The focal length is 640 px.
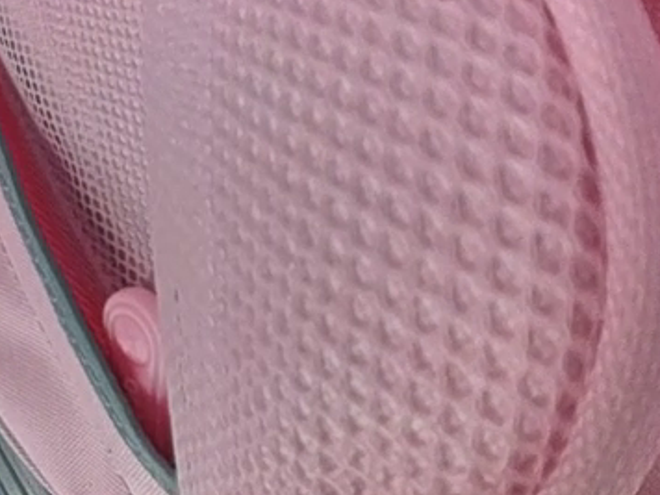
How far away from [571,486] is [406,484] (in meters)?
0.017

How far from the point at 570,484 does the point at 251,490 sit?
1.35 inches

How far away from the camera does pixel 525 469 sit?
6.0 cm

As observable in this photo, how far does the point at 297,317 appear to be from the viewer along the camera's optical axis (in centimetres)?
6.4

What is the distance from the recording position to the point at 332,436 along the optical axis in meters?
0.063

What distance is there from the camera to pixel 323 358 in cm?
6.3

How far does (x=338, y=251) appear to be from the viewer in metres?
0.062

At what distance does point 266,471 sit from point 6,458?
0.438m

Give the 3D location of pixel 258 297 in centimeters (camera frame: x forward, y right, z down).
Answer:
(6.6, -0.7, 0.5)

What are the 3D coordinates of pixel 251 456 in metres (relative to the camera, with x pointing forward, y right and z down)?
(0.067, -0.008, 0.023)

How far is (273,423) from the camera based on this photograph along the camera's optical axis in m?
0.066

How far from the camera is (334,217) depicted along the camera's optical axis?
0.062 m

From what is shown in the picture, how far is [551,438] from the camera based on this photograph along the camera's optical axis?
0.060 m

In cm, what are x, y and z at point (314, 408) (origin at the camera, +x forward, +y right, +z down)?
(6.4, -0.1, 1.6)

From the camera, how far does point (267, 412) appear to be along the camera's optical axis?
66mm
